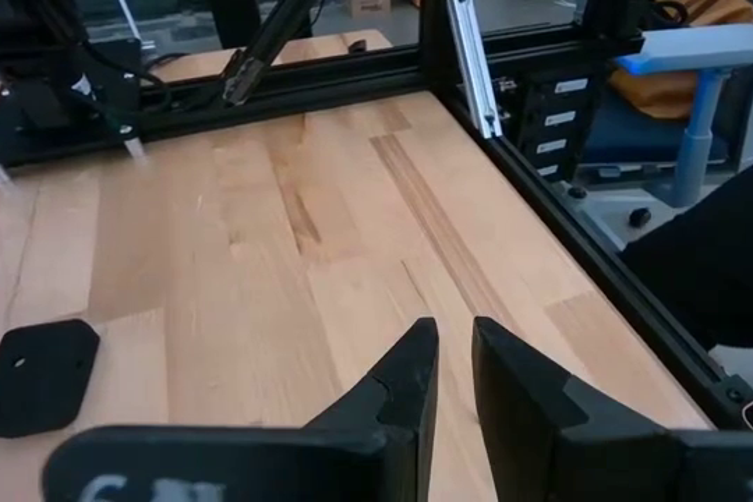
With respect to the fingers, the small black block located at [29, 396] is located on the left.
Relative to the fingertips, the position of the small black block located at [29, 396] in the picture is lower.
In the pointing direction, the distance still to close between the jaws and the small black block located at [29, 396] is 9.7cm.
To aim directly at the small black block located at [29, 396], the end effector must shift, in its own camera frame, down.
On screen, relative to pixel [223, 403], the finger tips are higher.
